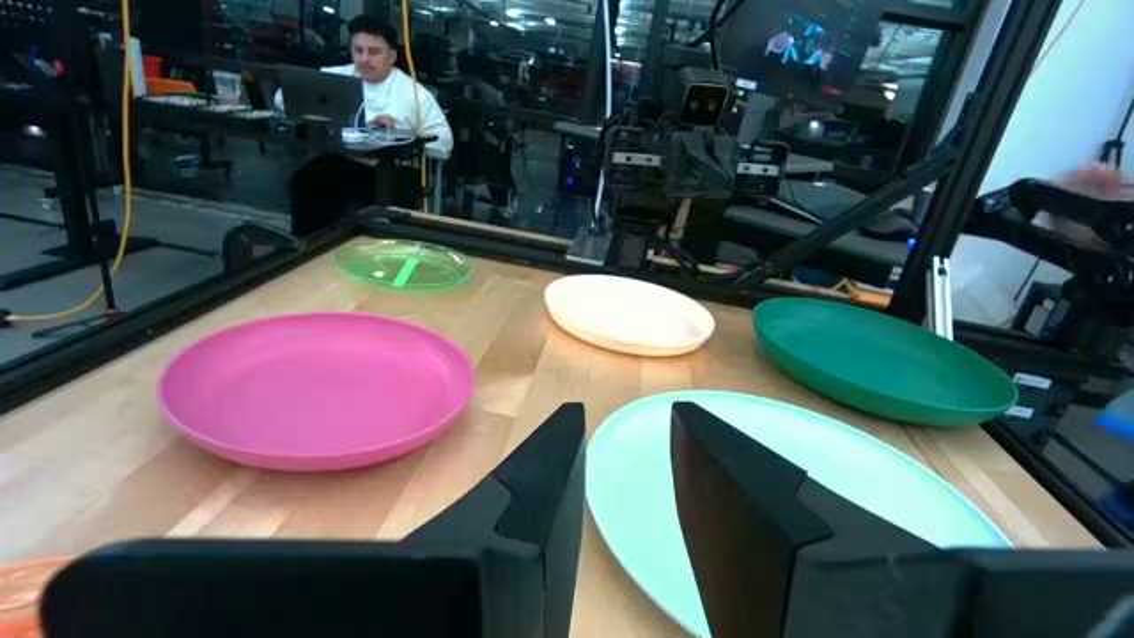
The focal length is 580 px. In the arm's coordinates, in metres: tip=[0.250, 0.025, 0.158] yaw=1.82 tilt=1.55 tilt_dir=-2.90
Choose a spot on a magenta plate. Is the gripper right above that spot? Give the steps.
Magenta plate: pixel (305, 392)
Spot straight below the gripper: below the picture
Offset right in the picture: about -0.175 m
Offset up in the picture: about 0.269 m
Picture right, in the arm's axes = (cos(yaw), sin(yaw)) = (cos(1.82), sin(1.82)) = (-0.247, 0.969)
Picture up, in the arm's axes = (-sin(yaw), cos(yaw)) = (-0.969, -0.247)
Move = offset right * picture right + offset up * picture up = -0.175 * (-0.247, 0.969) + 0.269 * (-0.969, -0.247) = (-0.217, -0.236) m
Target = tip + move = (0.250, 0.025) + (-0.217, -0.236) = (0.033, -0.211) m
Length of the move = sqrt((-0.217)^2 + (-0.236)^2) = 0.321 m
Lined up (within 0.02 m)? 0.321 >= 0.02, so no
